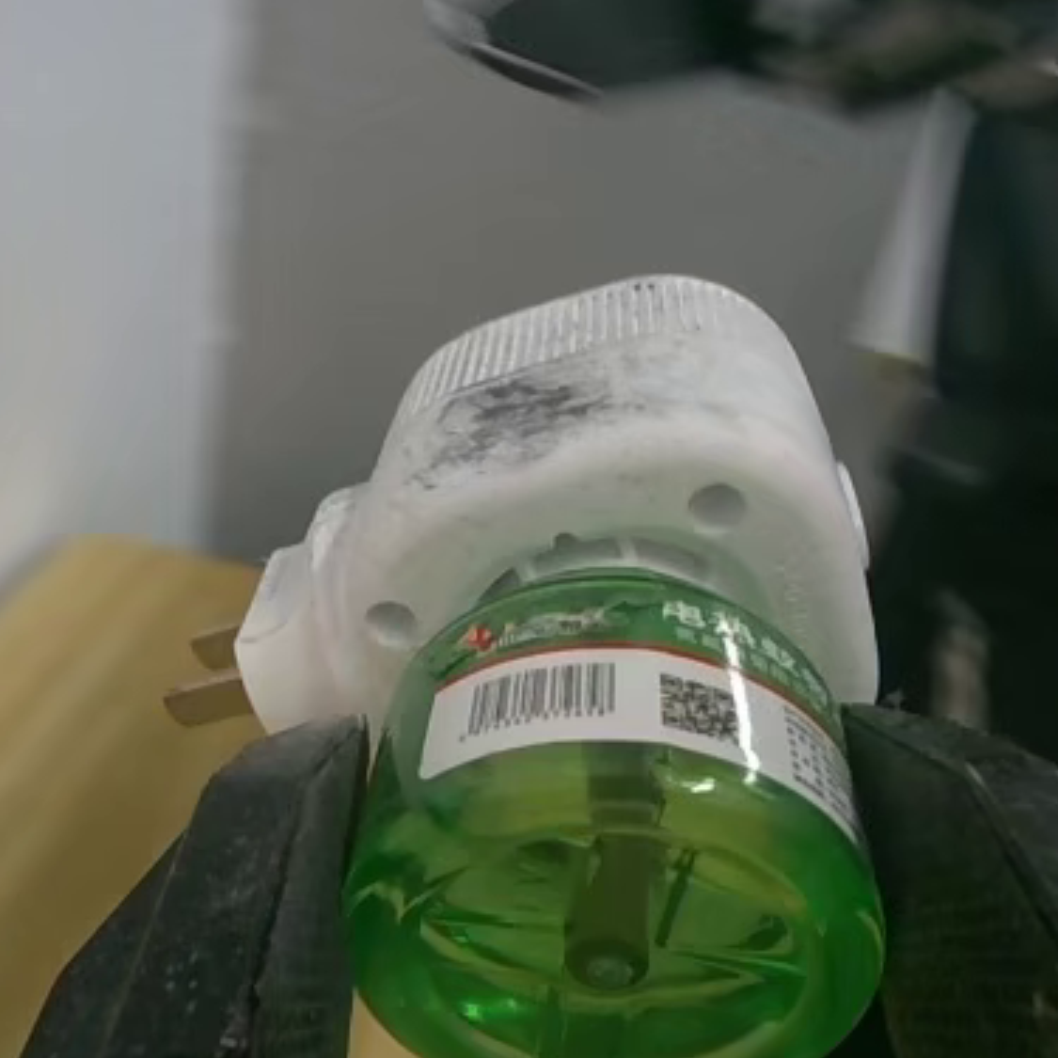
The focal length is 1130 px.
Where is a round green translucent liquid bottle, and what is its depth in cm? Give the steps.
Position in the image: (610, 895)
Endpoints: (348, 887), (849, 804)
Span in pixels = sqrt((849 - 348)**2 + (887 - 804)**2) = 508 px
Physical span ~ 3.8 cm
Depth = focal length * physical span / span in pixels = 1130 * 3.8 / 508 = 8.5 cm
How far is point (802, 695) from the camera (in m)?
0.09
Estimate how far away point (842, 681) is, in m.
0.12
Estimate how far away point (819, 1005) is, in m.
0.09
